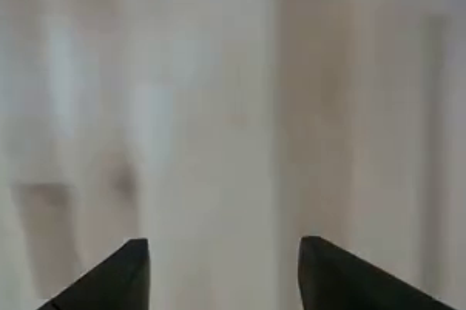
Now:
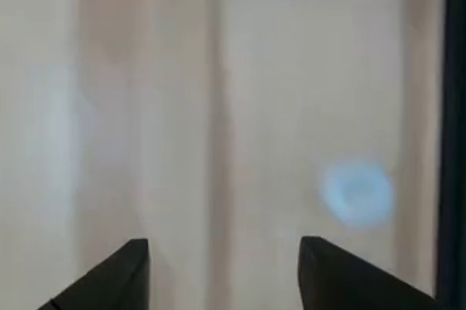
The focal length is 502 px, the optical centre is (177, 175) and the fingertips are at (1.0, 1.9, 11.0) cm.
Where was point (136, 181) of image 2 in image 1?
[344, 242]
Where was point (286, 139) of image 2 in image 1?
out of view
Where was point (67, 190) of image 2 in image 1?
[268, 254]
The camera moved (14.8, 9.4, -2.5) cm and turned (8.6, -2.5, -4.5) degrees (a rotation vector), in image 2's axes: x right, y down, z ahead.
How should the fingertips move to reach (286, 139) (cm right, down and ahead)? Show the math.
Match in image 1: out of view, so can't triangulate
Depth: about 31.6 cm
Right of the camera = (x - centre x) * depth / focal length = (286 - 177) * 31.6 / 502 = 6.9 cm
Down from the camera = (y - centre y) * depth / focal length = (139 - 175) * 31.6 / 502 = -2.3 cm
Offset = (right, down, depth) - fingertips = (6.9, -2.3, 31.6) - (1.0, 1.9, 11.0) = (5.9, -4.2, 20.6) cm
Between the fingers? no
